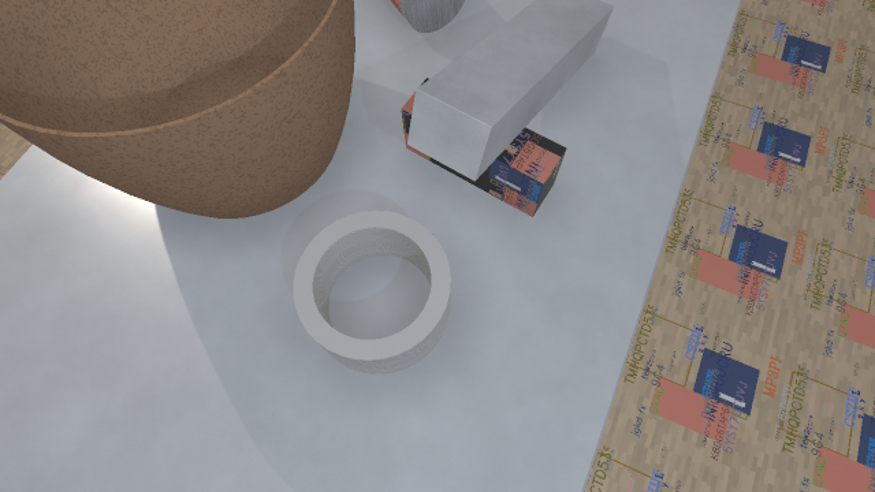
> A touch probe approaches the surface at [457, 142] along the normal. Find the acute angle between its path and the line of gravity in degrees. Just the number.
70
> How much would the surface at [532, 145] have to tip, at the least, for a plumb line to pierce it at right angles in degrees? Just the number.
0
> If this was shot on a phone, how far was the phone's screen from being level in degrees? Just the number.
23
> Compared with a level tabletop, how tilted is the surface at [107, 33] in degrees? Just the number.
75
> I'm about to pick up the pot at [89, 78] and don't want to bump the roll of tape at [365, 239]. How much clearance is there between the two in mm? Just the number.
43
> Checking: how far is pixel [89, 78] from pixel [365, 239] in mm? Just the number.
244
